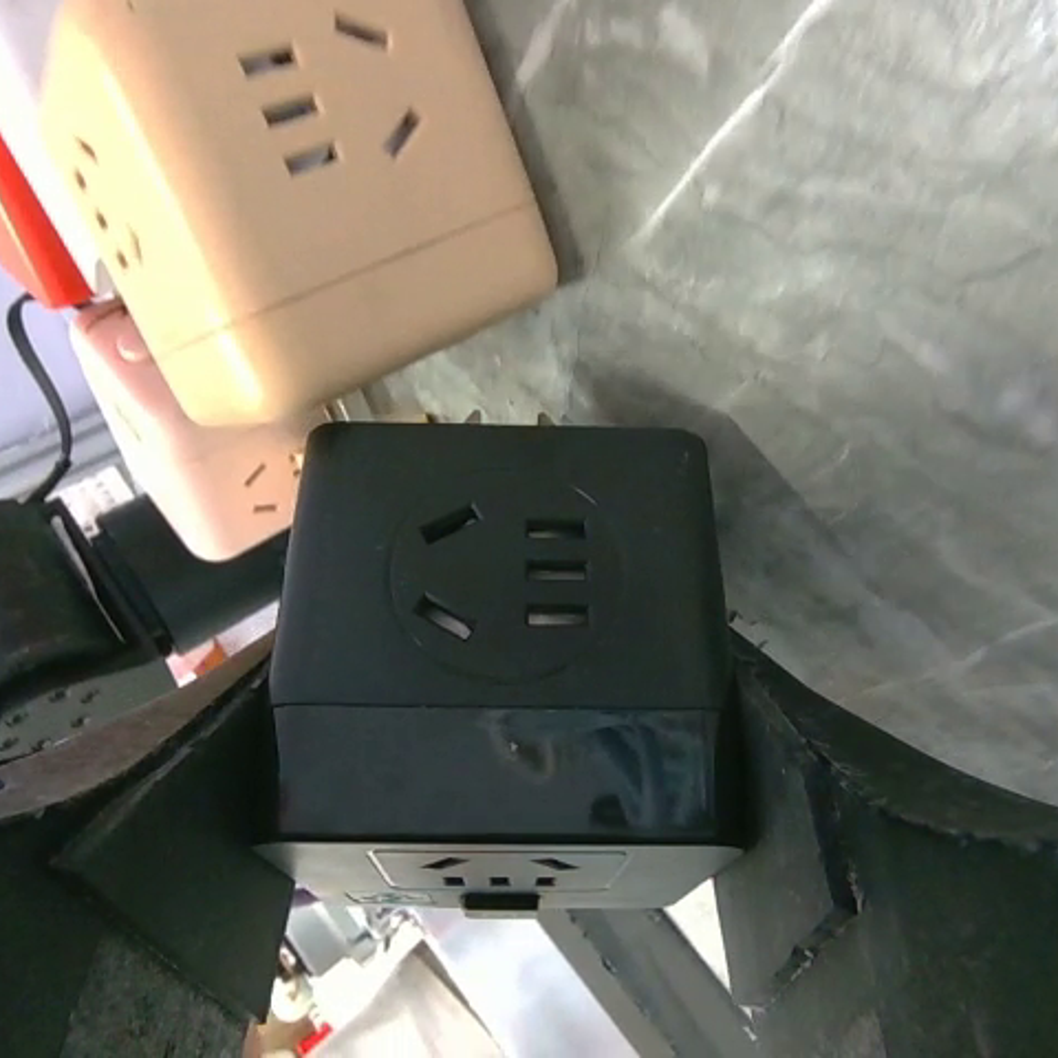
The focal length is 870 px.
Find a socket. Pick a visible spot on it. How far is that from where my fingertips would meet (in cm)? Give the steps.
Where the fingertips would meet: pixel (507, 632), depth: about 14.9 cm
Socket: pixel (309, 164), depth: about 11.6 cm
Ahead = object depth - fingertip depth = 11.6 - 14.9 = -3.3 cm
Right of the fingertips: about -2.5 cm
Down from the fingertips: about -6.7 cm
Straight-line distance = sqrt(ahead^2 + right^2 + down^2) = sqrt((-3.3)^2 + (-2.5)^2 + (-6.7)^2) = 7.9 cm
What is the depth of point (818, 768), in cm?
8.2
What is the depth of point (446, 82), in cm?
12.3
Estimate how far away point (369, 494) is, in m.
0.118
